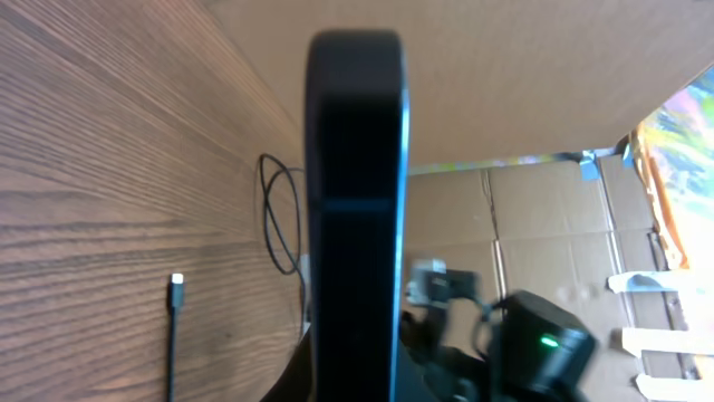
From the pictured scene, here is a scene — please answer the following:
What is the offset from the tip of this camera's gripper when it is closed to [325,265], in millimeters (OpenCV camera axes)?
(-4, -24, -41)

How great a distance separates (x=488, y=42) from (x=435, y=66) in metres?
0.085

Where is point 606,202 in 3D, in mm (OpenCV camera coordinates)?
(679, 2, 982)

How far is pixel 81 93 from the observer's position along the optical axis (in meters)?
0.237

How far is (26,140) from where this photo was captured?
0.651 ft

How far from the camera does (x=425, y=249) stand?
3.406 ft

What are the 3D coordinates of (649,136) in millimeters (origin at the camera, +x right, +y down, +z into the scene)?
(814, -181, 1000)

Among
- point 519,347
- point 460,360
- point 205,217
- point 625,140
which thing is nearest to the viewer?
point 519,347

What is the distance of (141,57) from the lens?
0.975 ft

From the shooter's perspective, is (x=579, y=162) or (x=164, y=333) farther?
(x=579, y=162)

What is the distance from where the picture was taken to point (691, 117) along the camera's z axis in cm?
99.5

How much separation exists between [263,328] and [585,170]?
0.961m

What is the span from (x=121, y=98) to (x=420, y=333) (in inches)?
11.79

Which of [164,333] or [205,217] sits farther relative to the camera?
[205,217]

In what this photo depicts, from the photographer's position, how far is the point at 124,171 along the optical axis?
0.267m

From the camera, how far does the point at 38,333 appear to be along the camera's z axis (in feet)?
0.637

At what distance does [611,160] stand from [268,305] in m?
1.005

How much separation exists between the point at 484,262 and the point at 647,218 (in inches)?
17.42

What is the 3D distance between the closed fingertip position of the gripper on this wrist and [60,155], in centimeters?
22.6

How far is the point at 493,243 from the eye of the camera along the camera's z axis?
101.0cm

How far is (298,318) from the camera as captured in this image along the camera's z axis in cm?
61.6

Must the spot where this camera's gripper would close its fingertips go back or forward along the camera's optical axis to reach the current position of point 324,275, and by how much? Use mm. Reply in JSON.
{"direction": "back", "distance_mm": 40}

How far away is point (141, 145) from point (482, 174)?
36.79 inches

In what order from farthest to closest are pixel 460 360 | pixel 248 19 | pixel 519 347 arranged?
pixel 248 19, pixel 460 360, pixel 519 347

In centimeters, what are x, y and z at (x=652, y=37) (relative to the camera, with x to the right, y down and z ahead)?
(44.1, -24.6, 53.7)

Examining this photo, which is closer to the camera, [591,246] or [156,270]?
[156,270]

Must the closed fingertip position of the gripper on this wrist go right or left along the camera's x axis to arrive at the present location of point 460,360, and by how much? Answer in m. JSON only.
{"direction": "right", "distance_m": 0.088}
